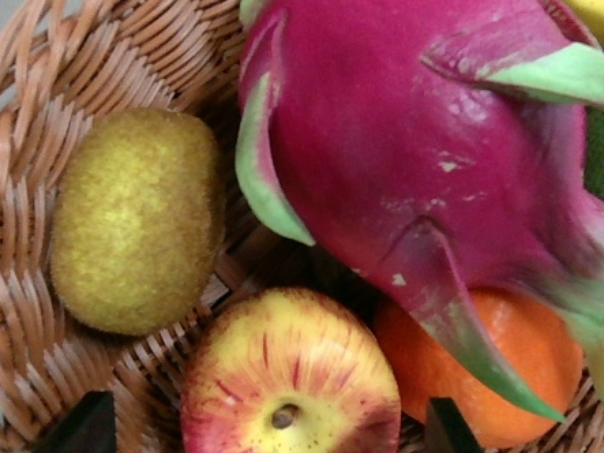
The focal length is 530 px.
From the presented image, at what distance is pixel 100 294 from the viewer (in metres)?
0.142

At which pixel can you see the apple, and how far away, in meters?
(289, 407), 0.160 meters

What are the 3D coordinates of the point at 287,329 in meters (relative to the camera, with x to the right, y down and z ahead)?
(-0.004, 0.030, 0.154)

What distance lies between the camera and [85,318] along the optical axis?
0.148m

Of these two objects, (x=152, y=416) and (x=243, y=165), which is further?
(x=152, y=416)

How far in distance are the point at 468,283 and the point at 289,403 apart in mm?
63

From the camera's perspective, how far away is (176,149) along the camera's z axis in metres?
0.146

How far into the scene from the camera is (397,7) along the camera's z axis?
0.130 meters

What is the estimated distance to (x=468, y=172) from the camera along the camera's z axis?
12.8 centimetres

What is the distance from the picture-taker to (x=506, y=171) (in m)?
0.130

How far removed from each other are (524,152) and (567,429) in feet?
0.442

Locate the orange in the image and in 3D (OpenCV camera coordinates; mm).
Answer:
[528,347], at (73, 39, 169)

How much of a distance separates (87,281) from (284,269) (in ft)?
0.282

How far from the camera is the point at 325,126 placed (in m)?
0.134

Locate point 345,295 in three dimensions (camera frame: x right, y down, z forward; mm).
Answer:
(17, 27, 212)

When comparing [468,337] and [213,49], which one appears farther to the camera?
[213,49]

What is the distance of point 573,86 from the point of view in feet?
0.388

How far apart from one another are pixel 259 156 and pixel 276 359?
5.8cm

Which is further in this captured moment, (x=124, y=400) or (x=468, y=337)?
(x=124, y=400)
